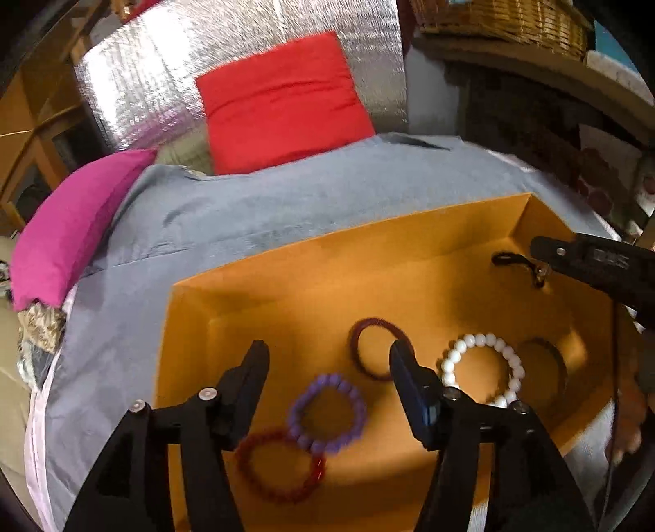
Q: please estimate depth for point column 383, row 201
(Unit: cm)
A: 30.7
Q: Estimate how far from the lens point column 504, row 304 is. (Unit: cm)
A: 18.3
Q: Is point column 301, row 172 located more distant from the camera compared to point column 361, row 462?
A: Yes.
Q: Please estimate how far point column 504, row 304 lies from point column 301, row 172. (Unit: cm)
A: 36.8
